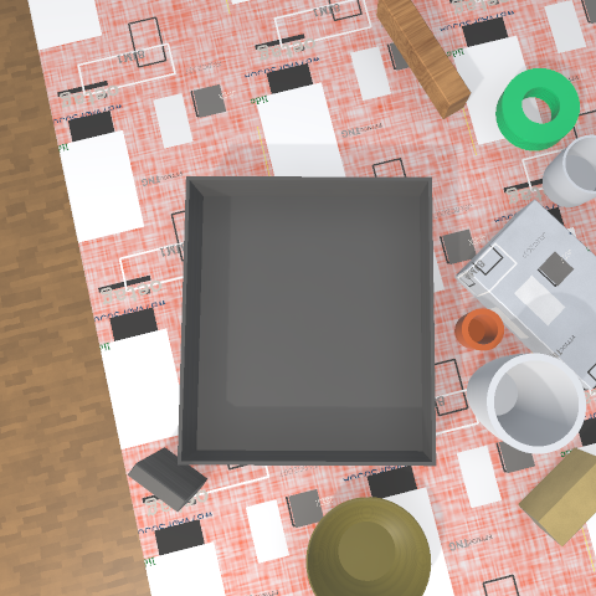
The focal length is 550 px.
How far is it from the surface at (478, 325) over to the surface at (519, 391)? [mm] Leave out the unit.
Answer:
63
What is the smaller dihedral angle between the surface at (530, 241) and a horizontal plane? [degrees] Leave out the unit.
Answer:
0
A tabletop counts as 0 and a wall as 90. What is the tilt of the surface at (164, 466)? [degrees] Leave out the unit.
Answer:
90
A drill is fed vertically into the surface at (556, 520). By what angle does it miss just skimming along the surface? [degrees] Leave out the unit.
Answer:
90
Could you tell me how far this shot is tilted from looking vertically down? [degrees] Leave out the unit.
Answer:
7
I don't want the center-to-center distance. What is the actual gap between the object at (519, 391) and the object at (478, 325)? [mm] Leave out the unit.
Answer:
8
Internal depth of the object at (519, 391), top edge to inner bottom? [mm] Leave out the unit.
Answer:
94
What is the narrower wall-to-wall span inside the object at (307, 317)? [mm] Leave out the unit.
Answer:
185
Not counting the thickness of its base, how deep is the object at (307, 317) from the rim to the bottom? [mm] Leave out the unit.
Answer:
45
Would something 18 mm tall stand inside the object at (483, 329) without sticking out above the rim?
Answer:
Yep.
